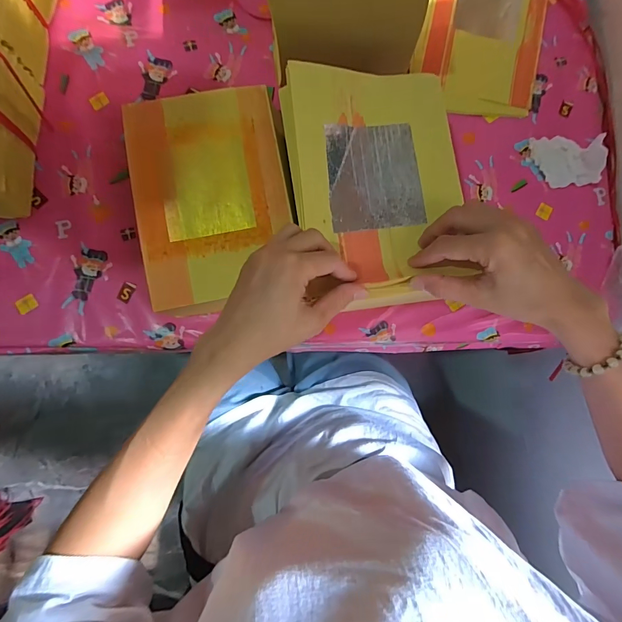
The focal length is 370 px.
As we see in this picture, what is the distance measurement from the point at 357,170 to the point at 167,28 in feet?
1.13

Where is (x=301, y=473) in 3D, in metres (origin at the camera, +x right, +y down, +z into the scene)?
(-0.008, 0.193, 0.445)

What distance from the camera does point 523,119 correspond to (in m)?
0.47

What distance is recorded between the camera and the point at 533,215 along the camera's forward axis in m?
0.46

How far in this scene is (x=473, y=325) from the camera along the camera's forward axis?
43.9 cm

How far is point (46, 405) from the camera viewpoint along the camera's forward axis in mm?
1153

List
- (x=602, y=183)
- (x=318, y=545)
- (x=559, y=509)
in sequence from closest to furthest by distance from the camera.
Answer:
(x=318, y=545), (x=559, y=509), (x=602, y=183)

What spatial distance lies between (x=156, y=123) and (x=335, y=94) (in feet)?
0.65

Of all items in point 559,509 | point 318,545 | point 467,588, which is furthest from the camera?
point 559,509

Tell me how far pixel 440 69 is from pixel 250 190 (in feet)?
1.04

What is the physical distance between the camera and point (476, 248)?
27.4cm

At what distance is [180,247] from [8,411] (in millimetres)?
1095

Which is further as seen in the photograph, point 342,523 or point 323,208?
point 323,208

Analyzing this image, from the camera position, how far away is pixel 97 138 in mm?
462

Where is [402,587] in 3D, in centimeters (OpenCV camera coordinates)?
(5.2, 15.5, 20.7)

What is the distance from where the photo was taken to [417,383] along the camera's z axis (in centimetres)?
109.2

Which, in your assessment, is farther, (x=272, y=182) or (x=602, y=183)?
(x=602, y=183)

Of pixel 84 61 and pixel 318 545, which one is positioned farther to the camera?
pixel 84 61

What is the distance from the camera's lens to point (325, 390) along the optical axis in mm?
582

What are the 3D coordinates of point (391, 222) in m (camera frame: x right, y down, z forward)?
(0.080, -0.087, 0.351)

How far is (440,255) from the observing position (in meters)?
0.30

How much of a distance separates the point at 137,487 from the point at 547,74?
0.67 metres

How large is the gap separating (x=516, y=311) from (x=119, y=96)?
20.36 inches
